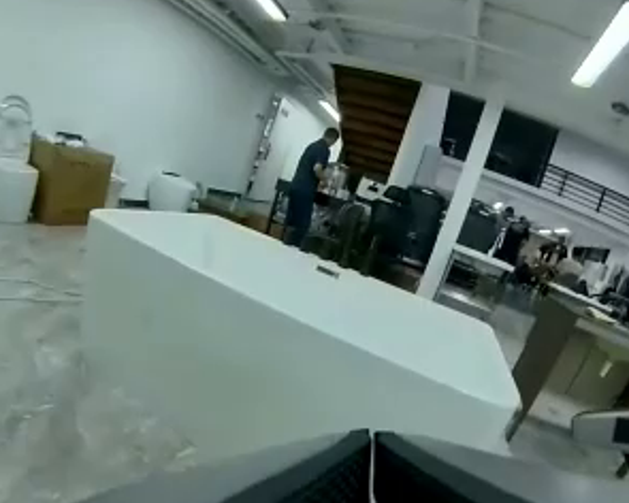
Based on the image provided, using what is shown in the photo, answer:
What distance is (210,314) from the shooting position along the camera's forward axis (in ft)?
2.89

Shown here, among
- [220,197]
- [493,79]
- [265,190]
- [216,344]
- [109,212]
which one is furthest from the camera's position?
[265,190]

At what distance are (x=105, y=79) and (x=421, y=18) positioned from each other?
3.56m

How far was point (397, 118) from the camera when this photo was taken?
4.93m

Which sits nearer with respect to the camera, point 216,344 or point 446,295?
point 216,344

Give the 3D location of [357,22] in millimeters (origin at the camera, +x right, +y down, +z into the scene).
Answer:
(447, -2898, 3607)

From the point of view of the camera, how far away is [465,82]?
356.0cm

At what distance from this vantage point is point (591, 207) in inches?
300.20

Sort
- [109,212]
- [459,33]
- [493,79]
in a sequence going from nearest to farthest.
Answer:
1. [109,212]
2. [459,33]
3. [493,79]

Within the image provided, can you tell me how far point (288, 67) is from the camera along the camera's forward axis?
5.10 m

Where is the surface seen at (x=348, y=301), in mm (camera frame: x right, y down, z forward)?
(148, 221, 1403)

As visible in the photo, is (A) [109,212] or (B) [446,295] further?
(B) [446,295]

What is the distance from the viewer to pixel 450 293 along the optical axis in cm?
384.3

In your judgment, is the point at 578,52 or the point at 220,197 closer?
the point at 578,52

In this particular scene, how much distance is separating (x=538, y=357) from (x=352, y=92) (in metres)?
4.83

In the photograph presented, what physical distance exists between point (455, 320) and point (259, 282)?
36.57 inches

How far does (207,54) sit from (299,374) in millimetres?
5049

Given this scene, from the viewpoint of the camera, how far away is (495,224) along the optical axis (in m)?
3.65

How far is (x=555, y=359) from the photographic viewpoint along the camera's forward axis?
4.116ft

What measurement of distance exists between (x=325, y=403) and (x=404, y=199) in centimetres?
358.7

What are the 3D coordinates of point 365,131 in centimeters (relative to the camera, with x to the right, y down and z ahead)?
(86.2, -214.5, 550.2)

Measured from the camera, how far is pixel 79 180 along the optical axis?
2.71 m

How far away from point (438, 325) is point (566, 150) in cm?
1030.6
